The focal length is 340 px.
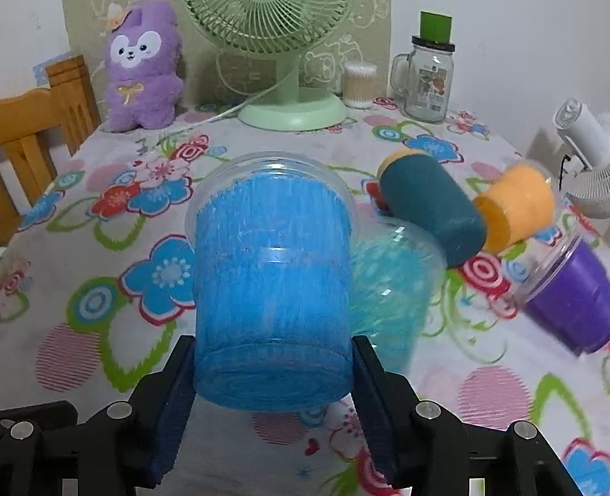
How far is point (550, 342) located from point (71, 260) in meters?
0.415

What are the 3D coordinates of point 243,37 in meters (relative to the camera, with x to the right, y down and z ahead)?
(-0.069, -0.258, 0.356)

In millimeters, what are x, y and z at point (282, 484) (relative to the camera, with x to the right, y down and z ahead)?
(-9, 122, 145)

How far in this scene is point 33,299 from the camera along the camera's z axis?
0.735 feet

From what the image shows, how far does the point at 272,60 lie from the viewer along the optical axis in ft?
1.804

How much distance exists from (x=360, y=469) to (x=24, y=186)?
0.804 meters

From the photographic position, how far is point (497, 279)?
0.845ft

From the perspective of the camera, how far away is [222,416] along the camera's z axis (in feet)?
0.567

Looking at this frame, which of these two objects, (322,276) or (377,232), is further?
(377,232)

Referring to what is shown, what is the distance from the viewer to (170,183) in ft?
1.177

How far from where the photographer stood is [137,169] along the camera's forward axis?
386 mm

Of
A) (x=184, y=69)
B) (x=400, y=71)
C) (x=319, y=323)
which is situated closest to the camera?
(x=319, y=323)

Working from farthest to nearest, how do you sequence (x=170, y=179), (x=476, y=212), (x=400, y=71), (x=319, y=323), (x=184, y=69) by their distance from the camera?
1. (x=400, y=71)
2. (x=184, y=69)
3. (x=170, y=179)
4. (x=476, y=212)
5. (x=319, y=323)

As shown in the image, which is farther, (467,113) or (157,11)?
(467,113)

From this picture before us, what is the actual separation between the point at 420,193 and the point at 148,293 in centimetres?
22.6

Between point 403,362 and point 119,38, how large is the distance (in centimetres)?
58.4

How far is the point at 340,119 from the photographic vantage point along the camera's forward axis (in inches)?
19.56

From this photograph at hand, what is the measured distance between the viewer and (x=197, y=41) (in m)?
0.500

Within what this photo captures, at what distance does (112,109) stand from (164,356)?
0.454m

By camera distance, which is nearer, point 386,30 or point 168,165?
point 168,165

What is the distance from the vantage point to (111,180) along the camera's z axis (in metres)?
0.368

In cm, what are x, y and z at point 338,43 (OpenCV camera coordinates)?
(7.0, -37.4, 54.4)

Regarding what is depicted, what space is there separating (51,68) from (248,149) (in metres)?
0.413
